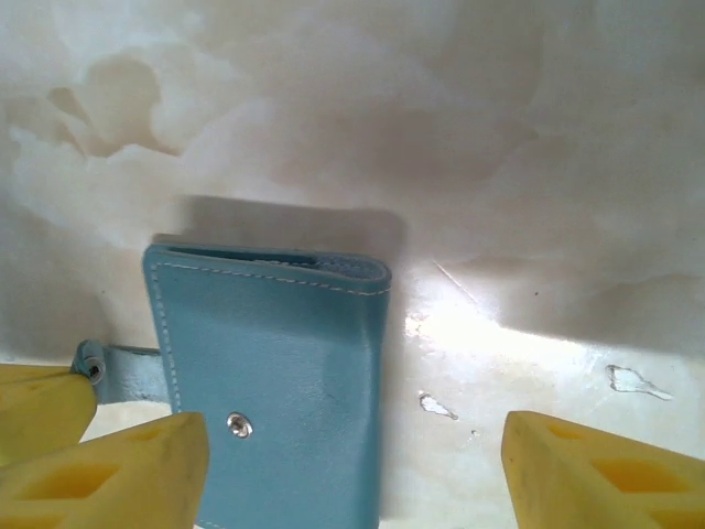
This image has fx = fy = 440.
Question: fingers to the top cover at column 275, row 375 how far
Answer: 0.03 m

